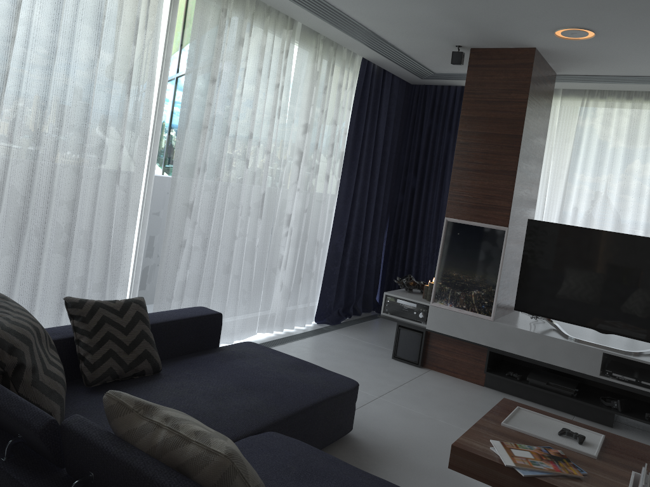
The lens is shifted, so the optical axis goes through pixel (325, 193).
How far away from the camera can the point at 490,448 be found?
2.33 metres

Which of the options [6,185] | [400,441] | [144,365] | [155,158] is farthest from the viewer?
[155,158]

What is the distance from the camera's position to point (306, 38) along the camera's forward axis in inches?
180

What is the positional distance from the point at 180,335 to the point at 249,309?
1398 mm

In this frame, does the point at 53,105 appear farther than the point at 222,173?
No

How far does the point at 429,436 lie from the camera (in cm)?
317

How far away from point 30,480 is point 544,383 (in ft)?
11.2

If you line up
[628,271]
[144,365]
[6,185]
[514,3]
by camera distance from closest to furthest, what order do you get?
1. [144,365]
2. [6,185]
3. [514,3]
4. [628,271]

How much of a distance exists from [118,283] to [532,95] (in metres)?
3.23

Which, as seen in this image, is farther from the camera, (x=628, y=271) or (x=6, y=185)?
(x=628, y=271)

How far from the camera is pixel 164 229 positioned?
3886 mm

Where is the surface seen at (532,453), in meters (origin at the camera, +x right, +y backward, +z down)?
(0.85, -2.31, 1.07)

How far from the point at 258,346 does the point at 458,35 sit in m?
2.61

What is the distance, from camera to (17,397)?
1.60m

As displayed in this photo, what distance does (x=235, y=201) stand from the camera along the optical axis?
4123 millimetres

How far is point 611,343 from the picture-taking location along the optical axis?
3.98 metres

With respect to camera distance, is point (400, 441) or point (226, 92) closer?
point (400, 441)

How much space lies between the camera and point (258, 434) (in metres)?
2.29

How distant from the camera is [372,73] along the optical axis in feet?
18.1

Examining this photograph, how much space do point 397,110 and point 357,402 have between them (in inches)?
135

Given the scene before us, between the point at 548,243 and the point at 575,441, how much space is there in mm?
1863

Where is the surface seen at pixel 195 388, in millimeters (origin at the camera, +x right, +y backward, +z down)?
(-578, -2509, 873)

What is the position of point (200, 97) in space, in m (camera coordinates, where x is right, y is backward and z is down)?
(-0.83, -3.72, -0.64)
